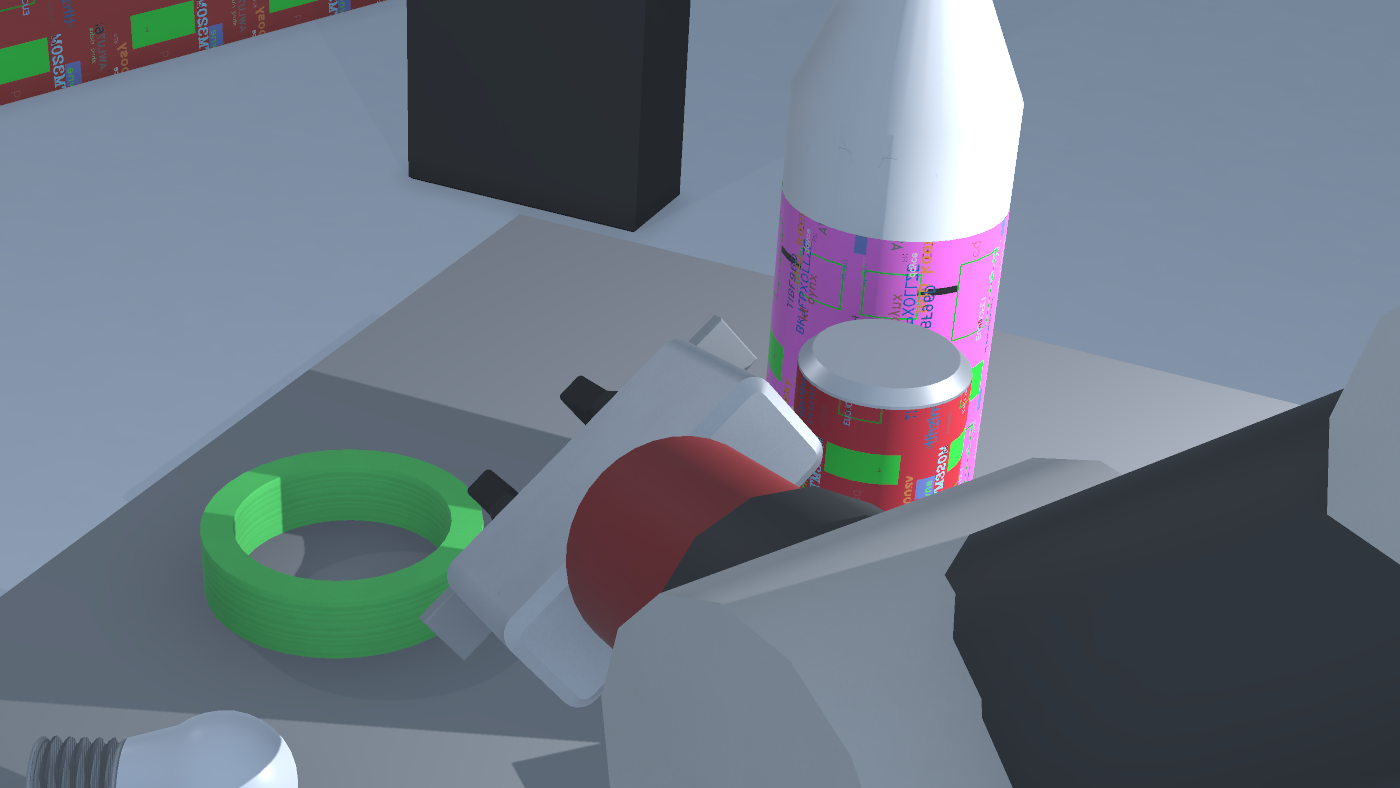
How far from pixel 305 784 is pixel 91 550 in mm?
157

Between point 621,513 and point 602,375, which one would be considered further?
point 602,375

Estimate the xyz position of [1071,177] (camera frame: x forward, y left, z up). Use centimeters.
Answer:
(315.5, -54.5, 31.8)

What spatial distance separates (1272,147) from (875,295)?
2.76m

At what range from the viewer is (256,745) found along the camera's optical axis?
0.62 meters

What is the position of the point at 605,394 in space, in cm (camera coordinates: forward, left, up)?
(66.3, 2.9, 0.0)

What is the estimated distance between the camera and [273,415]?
2.839 ft

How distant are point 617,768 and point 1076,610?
4.54 inches

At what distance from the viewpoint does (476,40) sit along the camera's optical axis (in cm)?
286.9

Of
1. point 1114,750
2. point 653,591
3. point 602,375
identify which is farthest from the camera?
point 602,375

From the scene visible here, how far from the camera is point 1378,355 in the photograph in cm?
34.4

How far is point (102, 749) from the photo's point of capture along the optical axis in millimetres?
626

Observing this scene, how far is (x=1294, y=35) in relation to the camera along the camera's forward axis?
3780mm

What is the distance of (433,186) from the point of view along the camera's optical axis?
3.00m

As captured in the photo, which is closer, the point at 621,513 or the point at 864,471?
the point at 621,513

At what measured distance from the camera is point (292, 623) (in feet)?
2.36

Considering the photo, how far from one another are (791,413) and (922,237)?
0.12 metres

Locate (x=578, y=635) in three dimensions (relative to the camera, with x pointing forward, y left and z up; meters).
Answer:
(0.578, 0.033, -0.065)

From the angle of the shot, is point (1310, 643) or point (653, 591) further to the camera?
point (653, 591)

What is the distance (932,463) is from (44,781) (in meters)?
0.27

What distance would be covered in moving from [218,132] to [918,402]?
2633mm

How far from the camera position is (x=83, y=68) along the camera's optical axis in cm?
325.1

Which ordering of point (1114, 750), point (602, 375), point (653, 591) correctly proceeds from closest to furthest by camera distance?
point (1114, 750), point (653, 591), point (602, 375)
